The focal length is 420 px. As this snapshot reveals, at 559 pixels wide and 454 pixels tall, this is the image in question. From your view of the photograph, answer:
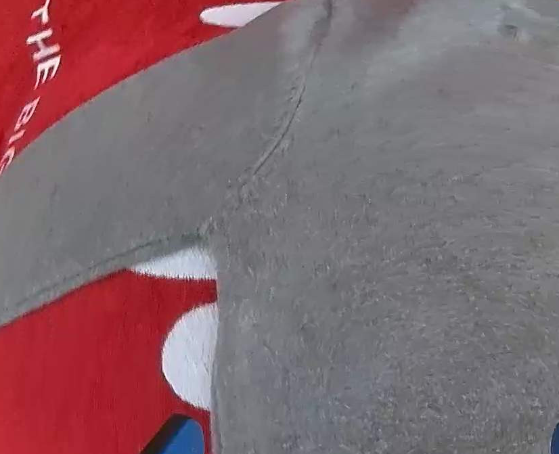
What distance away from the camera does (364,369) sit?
0.15 metres

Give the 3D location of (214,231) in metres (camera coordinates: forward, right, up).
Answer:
(0.186, -0.029, -0.002)

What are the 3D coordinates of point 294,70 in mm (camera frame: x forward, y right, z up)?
(215, 5, 85)

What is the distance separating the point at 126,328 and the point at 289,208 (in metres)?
0.10

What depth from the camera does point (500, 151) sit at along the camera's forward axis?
181mm

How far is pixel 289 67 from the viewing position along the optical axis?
0.22 metres

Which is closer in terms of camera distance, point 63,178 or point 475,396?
point 475,396

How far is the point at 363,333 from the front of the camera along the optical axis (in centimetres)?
15.8

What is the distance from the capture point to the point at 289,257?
0.572ft

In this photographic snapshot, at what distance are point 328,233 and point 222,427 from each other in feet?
0.30

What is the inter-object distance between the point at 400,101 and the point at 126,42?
21.3 cm

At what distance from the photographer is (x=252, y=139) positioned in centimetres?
20.3

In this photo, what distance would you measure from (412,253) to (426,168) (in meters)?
0.04

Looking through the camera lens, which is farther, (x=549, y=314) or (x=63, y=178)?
(x=63, y=178)

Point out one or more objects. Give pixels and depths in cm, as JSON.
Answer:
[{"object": "grey sweater", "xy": [472, 275], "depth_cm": 16.2}]

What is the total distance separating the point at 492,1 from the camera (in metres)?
0.21

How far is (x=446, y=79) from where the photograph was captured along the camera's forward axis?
0.664 feet
